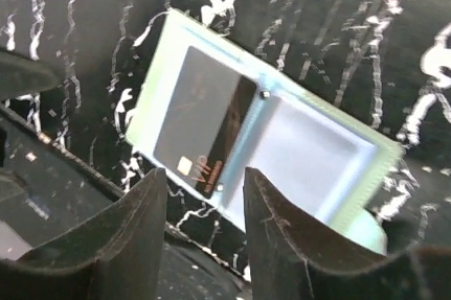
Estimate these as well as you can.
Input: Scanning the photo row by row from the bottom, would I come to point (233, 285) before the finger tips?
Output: Yes.
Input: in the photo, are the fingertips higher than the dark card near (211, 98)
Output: No.
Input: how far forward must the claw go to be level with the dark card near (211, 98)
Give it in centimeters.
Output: The dark card near (211, 98): 9.2 cm.
